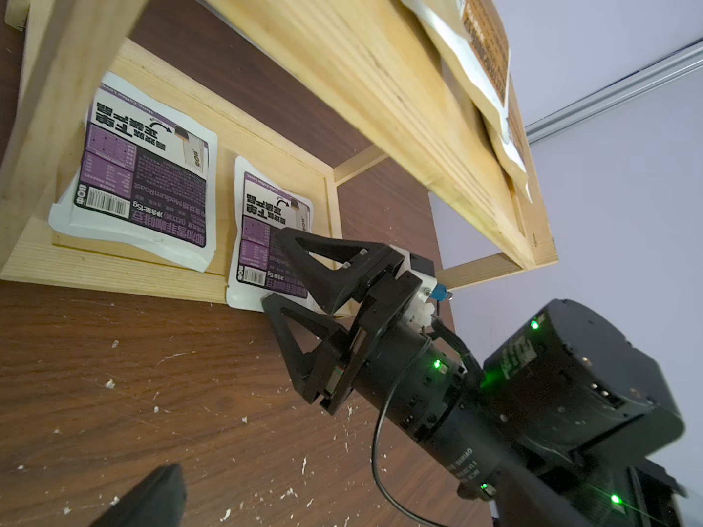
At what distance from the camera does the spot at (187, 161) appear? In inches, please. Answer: 9.6
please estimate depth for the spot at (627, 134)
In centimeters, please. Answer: 63.3
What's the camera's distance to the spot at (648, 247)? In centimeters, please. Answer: 59.8
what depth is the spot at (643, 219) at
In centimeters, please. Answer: 60.7
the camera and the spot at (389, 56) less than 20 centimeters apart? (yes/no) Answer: yes
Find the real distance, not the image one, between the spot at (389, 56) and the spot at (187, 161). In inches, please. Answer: 7.5
